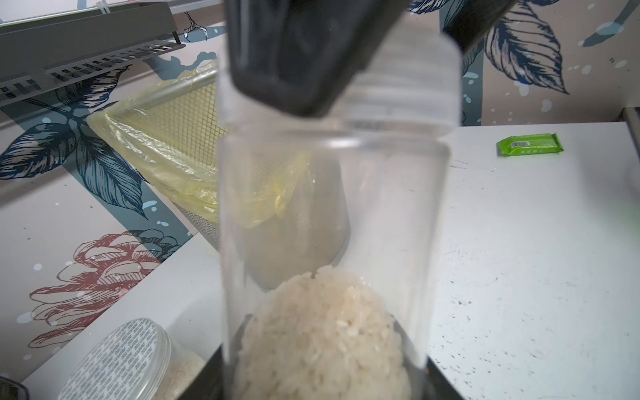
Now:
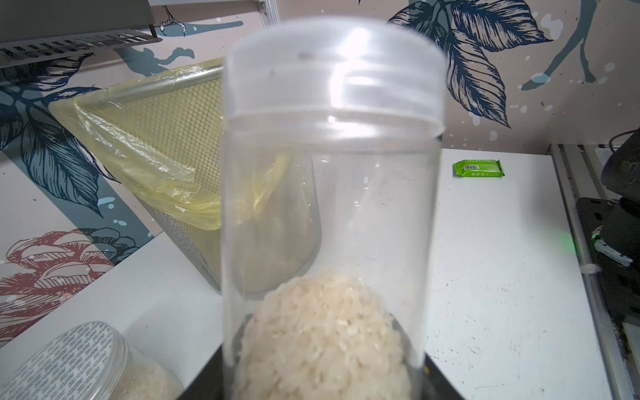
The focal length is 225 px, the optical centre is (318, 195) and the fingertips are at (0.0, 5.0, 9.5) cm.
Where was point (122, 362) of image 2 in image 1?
[167, 356]
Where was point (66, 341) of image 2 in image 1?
[119, 336]
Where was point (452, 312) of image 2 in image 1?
[504, 310]
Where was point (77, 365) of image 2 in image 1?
[128, 359]
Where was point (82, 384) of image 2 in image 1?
[133, 377]
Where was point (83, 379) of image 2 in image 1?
[133, 372]
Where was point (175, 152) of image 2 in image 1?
[200, 153]
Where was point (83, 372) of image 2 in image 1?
[133, 366]
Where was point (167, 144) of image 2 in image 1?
[192, 146]
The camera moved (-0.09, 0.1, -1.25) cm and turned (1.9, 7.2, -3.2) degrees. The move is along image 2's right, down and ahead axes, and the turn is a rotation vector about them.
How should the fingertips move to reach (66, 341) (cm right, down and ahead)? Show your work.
In image 1: (119, 336)
Lens distortion: small
Without the rotation = (119, 336) rotated by (-1.9, -7.2, 3.2) degrees = (47, 353)
Disparity in x = 47 - 66 = -19 px
Pixels from centre = 47 - 318 = -271 px
Depth = (focal length * move right - pixels from centre * move ahead) / disparity = (225 * (-0.09) - (-271) * (-1.25)) / (-19) = (-20.25 - 338.75) / (-19) = -359 / (-19) = 18.9 cm
Right of the camera: about -21.2 cm
Down from the camera: about 11.5 cm
Offset = (right, down, depth) - fingertips = (-21.2, 11.5, 18.9) - (0.0, 5.0, 9.5) = (-21.2, 6.5, 9.4) cm
Between the fingers? no
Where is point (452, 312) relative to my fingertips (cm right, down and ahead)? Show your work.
In image 1: (504, 310)
Lens distortion: small
Without the rotation = (504, 310) rotated by (-1.9, -7.2, 3.2) degrees = (457, 318)
Disparity in y = 318 - 312 = 6 px, too small to triangulate
Estimated depth: about 27.1 cm
Right of the camera: about 16.2 cm
Down from the camera: about 13.3 cm
Offset = (right, down, depth) - fingertips = (16.2, 13.3, 27.1) - (0.0, 5.0, 9.5) = (16.2, 8.3, 17.6) cm
Between the fingers? no
